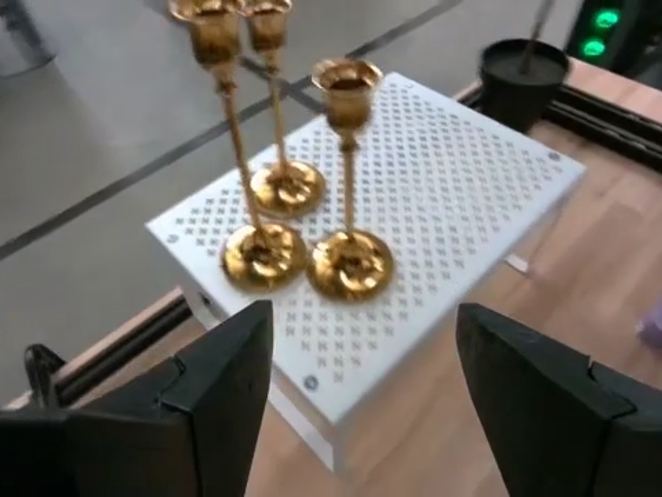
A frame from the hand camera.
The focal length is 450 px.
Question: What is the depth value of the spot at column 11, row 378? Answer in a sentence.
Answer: I'd estimate 1.39 m.

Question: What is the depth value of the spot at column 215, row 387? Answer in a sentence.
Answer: I'd estimate 0.07 m.

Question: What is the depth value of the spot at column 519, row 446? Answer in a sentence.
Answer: I'd estimate 0.08 m.

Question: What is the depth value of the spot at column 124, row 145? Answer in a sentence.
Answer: I'd estimate 2.12 m.

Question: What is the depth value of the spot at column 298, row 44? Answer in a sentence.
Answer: I'd estimate 2.63 m.

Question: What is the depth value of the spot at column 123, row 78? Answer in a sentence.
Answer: I'd estimate 2.49 m.

